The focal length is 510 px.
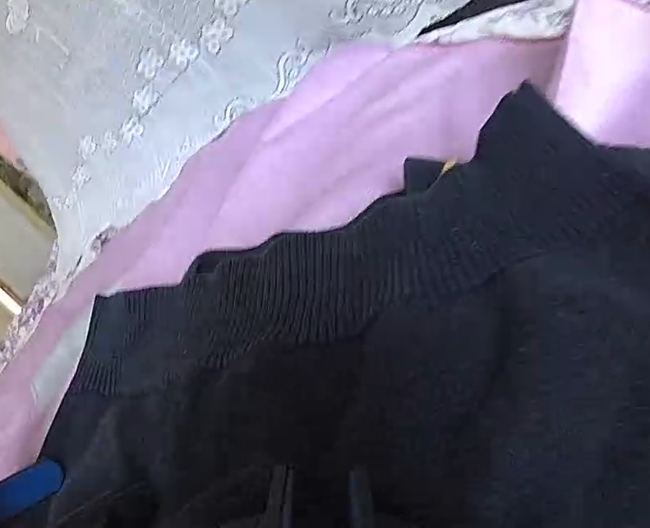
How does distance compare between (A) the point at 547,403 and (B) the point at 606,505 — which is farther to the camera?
(A) the point at 547,403

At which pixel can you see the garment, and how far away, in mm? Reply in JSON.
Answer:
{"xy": [609, 386], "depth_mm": 97}

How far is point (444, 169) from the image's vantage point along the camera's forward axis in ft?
0.653

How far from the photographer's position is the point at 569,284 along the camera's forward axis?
0.127 m

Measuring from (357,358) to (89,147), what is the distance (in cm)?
73.6

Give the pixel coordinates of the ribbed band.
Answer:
(362, 263)

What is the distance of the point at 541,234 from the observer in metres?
0.145

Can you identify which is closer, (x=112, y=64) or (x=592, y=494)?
(x=592, y=494)

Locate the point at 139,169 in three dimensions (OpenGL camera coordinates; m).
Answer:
(-0.272, 0.148, -0.709)

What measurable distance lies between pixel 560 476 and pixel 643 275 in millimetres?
57

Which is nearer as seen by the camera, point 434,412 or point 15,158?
point 434,412

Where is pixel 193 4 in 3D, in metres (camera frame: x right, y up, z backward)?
(-0.149, 0.307, -0.521)

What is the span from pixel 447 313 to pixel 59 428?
21.3 centimetres

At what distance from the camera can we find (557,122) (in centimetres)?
15.1

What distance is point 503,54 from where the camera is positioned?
27.7cm

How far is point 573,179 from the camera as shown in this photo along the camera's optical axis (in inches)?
5.69

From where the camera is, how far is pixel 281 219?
0.930 ft

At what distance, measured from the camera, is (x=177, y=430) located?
0.174 m

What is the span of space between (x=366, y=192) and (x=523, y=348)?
152 mm
